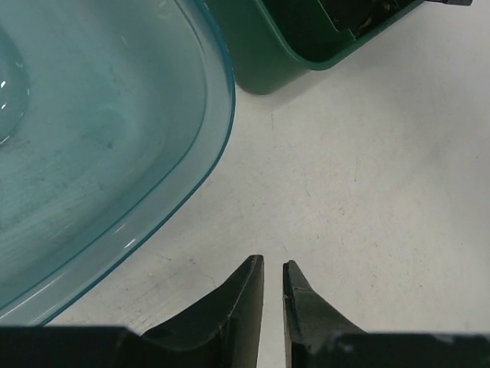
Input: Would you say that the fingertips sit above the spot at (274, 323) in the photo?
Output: yes
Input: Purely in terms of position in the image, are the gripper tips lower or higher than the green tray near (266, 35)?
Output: lower
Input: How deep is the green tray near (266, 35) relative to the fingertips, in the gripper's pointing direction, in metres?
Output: 0.148 m
